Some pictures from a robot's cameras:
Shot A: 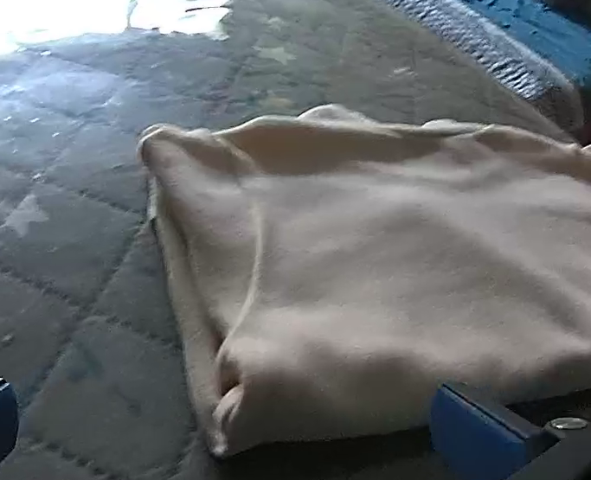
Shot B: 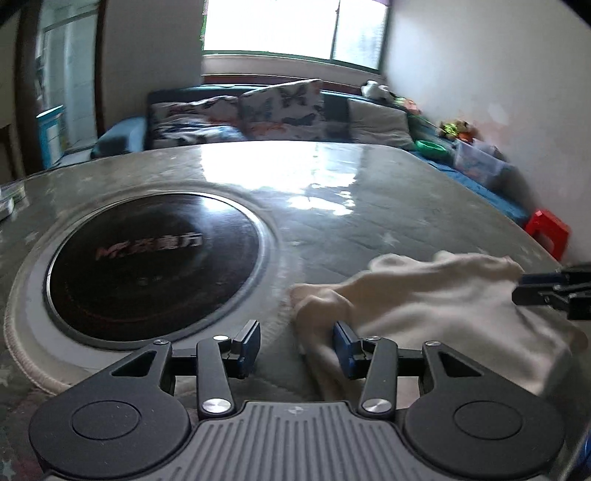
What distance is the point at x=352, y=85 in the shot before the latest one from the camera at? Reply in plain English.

The range from the camera to the point at x=352, y=85 in the shot before the latest one is 382 mm.

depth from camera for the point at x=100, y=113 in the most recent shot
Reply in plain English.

From where the picture was taken, the point at x=100, y=113 in the most recent shot is about 1389 mm away.

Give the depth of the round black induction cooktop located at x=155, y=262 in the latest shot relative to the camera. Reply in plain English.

The z-distance from the camera to the round black induction cooktop located at x=155, y=262 in the latest shot is 208 mm.

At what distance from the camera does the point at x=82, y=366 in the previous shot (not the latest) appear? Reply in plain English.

Along the camera's viewing axis, the point at x=82, y=366 in the previous shot (not the latest) is 202 mm out.

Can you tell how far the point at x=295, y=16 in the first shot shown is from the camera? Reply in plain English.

The estimated depth of the point at x=295, y=16 in the first shot shown from the camera is 451 mm.

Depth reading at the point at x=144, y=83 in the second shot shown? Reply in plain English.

From the lens, the point at x=144, y=83 in the second shot shown is about 1405 mm away.

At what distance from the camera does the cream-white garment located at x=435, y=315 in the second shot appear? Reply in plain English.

The distance from the camera to the cream-white garment located at x=435, y=315 in the second shot is 175 mm.

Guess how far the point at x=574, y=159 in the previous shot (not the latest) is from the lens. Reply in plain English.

The depth of the point at x=574, y=159 in the previous shot (not the latest) is 347 mm.

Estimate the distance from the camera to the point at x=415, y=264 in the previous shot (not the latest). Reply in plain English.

From where the picture was taken, the point at x=415, y=264 in the previous shot (not the latest) is about 251 mm away.

